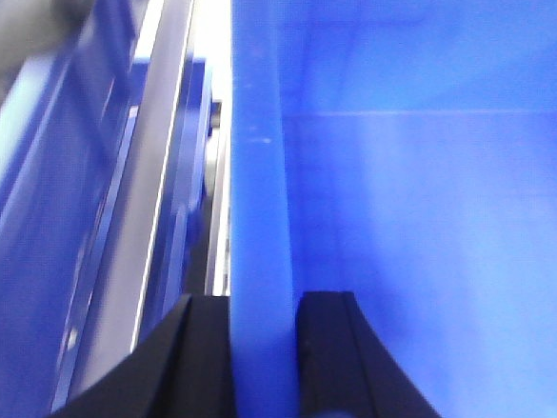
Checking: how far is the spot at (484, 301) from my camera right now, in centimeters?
approximately 28.6 cm
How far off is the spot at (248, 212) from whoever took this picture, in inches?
approximately 4.6 in
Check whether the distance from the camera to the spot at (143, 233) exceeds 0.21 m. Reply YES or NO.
YES
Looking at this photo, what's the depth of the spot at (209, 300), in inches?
approximately 4.2 in
